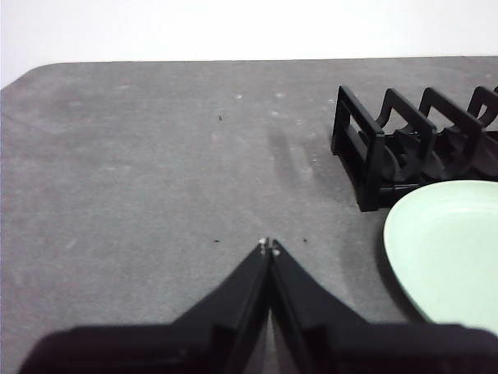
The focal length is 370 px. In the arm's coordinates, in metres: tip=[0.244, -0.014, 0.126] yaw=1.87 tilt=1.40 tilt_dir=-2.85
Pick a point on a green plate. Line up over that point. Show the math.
Green plate: pixel (468, 260)
Where the gripper would land: below the picture
Gap right in the picture: about 0.160 m
Gap up in the picture: about 0.133 m
Picture right, in the arm's axes = (cos(yaw), sin(yaw)) = (cos(1.87), sin(1.87)) = (-0.295, 0.956)
Picture up, in the arm's axes = (-sin(yaw), cos(yaw)) = (-0.956, -0.295)
Move = gap right * picture right + gap up * picture up = 0.160 * (-0.295, 0.956) + 0.133 * (-0.956, -0.295) = (-0.174, 0.114) m
Target = tip + move = (0.244, -0.014) + (-0.174, 0.114) = (0.070, 0.100) m
Length of the move = sqrt((-0.174)^2 + 0.114^2) = 0.208 m
Lined up already (within 0.02 m)? 0.208 >= 0.02, so no
